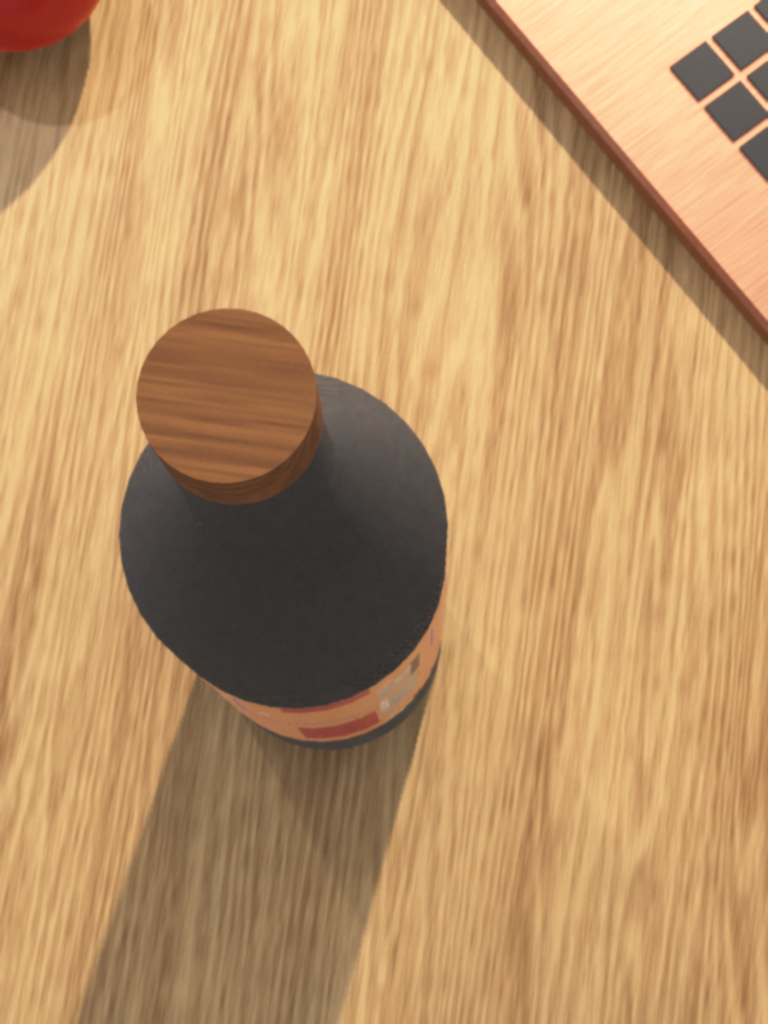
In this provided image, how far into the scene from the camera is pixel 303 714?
44.2cm

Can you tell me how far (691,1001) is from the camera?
0.554 metres

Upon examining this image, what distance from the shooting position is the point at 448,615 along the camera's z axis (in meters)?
0.581

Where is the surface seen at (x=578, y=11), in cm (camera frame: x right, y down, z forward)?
(6.9, -17.7, 61.2)

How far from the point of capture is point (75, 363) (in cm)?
60.3

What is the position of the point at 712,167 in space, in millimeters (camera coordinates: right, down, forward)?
(114, -119, 599)

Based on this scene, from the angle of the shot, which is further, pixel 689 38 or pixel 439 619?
pixel 689 38

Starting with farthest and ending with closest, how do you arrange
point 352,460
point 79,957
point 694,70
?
point 694,70, point 79,957, point 352,460

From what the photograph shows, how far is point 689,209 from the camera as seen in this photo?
59.6 centimetres

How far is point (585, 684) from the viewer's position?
1.888 ft

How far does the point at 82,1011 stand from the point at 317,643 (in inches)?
9.47

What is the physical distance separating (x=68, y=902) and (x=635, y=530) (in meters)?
0.225

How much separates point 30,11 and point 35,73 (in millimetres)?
45

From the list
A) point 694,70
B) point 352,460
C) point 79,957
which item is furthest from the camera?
point 694,70

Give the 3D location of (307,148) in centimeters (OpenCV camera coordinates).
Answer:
(-2.7, -13.0, 61.7)

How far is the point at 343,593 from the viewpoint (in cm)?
36.5

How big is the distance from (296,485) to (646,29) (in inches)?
14.24

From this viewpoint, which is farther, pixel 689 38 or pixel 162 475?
pixel 689 38

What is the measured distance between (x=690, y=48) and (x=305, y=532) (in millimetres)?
340

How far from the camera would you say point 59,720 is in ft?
1.895

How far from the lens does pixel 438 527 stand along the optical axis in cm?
39.3
